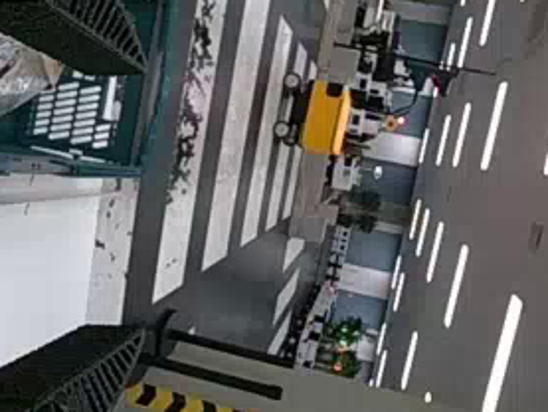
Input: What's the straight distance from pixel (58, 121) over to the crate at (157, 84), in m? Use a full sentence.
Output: Measured point to point, pixel (58, 121) and the crate at (157, 84) are 0.12 m apart.
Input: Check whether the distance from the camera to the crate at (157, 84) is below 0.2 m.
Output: no
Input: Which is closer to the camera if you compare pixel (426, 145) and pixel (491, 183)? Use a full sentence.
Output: Looking at pixel (426, 145) and pixel (491, 183), the camera sits closer to pixel (491, 183).
